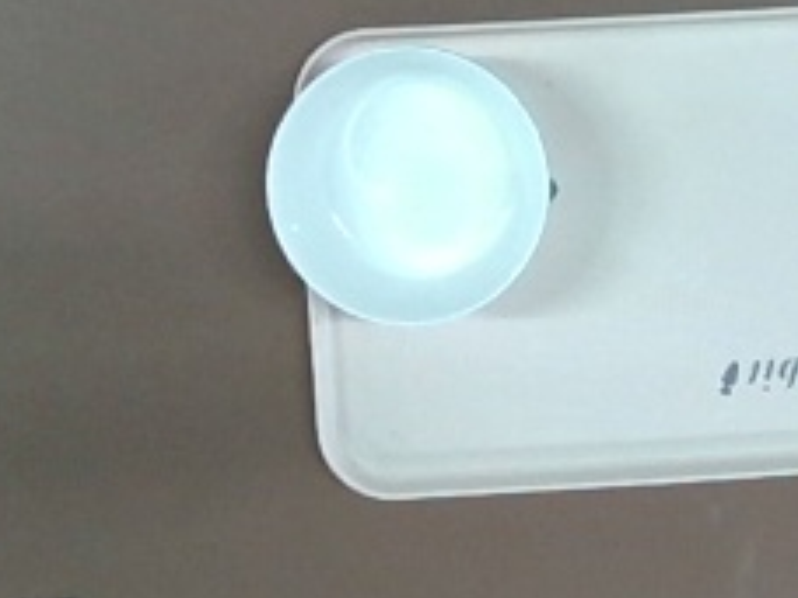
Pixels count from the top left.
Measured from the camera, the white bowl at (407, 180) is 23.8 in away.
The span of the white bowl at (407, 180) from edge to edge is 4.7 in.
